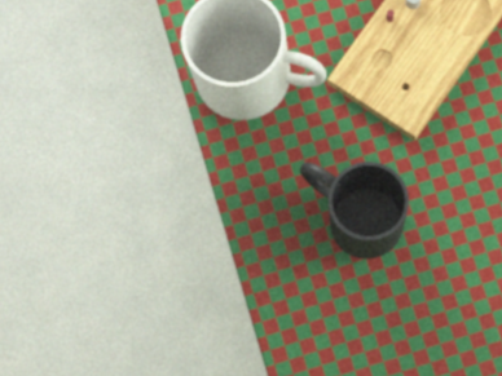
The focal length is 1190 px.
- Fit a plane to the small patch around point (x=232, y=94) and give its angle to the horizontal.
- 90 degrees.
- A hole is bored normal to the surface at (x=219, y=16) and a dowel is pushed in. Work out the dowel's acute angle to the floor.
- 0 degrees.
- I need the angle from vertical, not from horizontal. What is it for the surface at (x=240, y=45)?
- 90 degrees.
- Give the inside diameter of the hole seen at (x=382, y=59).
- 2 cm.
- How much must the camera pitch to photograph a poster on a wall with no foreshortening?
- 76 degrees.
